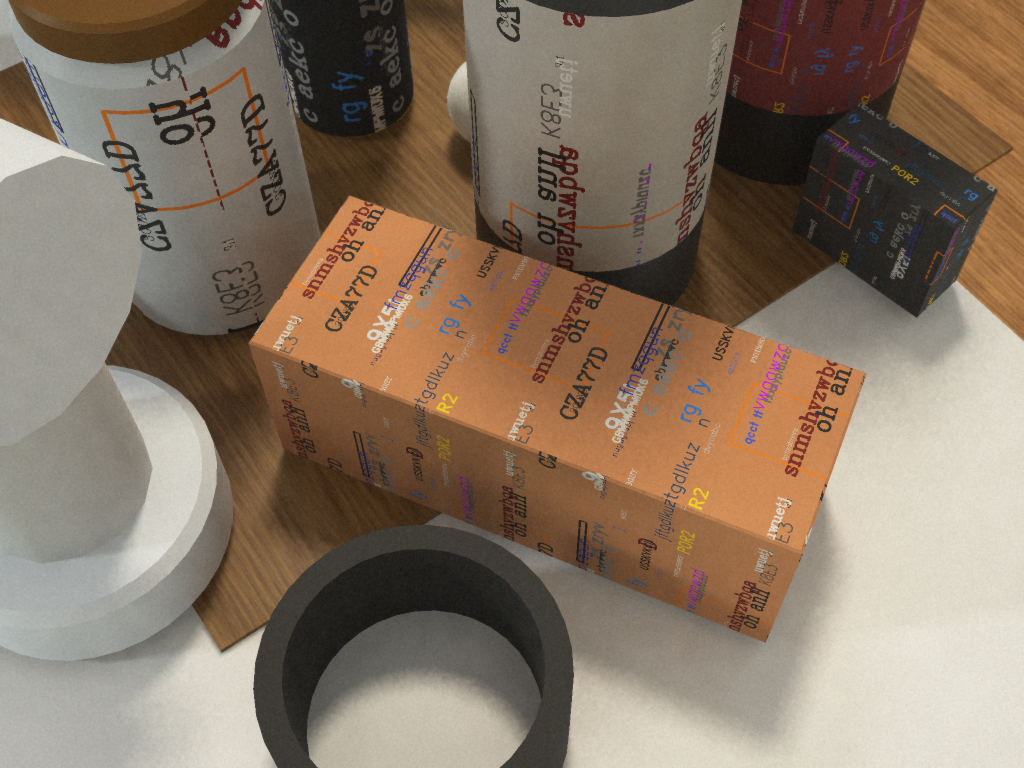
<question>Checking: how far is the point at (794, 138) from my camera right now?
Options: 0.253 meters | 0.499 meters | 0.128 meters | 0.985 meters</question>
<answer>0.499 meters</answer>
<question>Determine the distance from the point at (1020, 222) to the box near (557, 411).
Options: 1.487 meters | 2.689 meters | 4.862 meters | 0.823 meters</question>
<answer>1.487 meters</answer>
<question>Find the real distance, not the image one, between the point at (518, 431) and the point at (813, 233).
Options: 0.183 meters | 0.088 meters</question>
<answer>0.183 meters</answer>
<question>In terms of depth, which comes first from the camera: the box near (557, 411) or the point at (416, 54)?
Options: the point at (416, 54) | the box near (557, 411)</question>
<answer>the box near (557, 411)</answer>
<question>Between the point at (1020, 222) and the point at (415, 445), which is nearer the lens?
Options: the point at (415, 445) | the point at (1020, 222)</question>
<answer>the point at (415, 445)</answer>
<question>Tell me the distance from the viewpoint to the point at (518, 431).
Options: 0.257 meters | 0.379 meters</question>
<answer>0.379 meters</answer>
